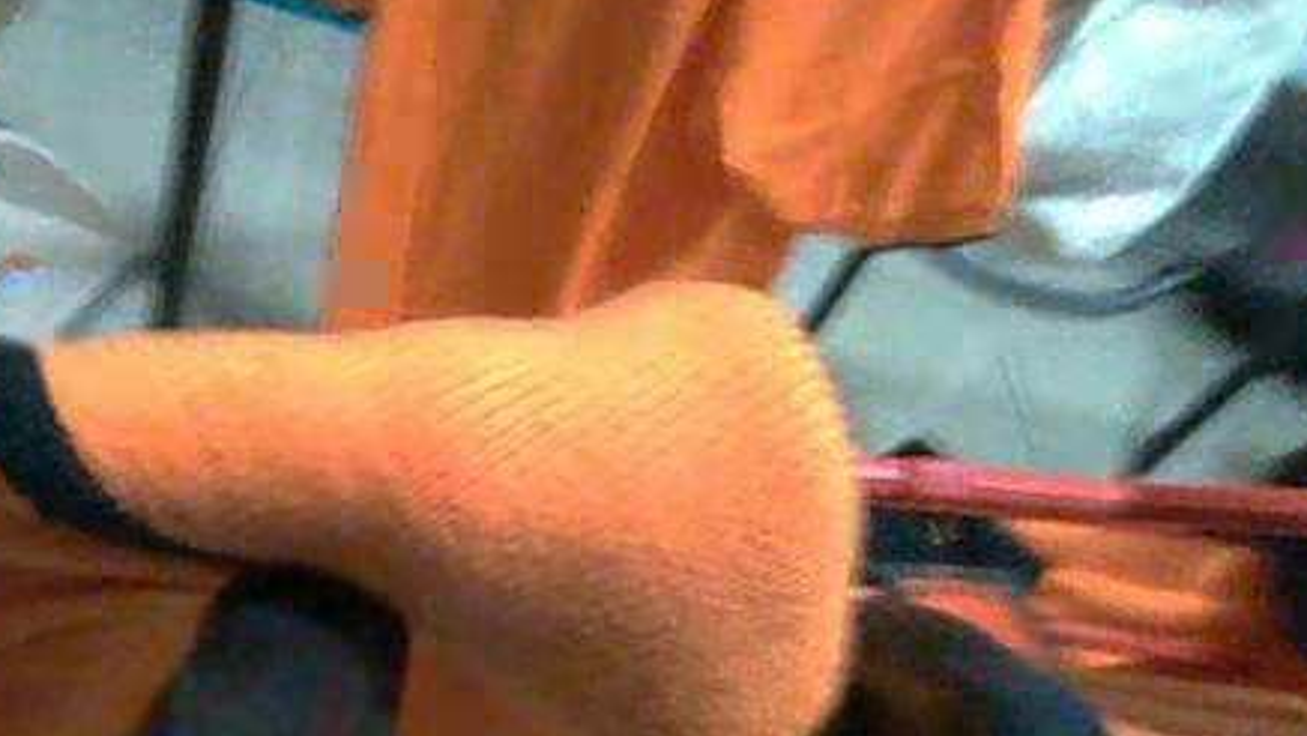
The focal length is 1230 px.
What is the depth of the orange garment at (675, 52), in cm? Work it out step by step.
True size ≈ 40.6 cm
Edge pixels: (366, 52), (1036, 52)
Apparent size = 1036 - 366 = 670 px
Depth = focal length · true size / apparent size = 1230 · 40.6 / 670 = 74.5 cm
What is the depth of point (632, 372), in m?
0.082
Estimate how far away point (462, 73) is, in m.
0.812
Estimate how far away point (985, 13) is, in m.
0.691
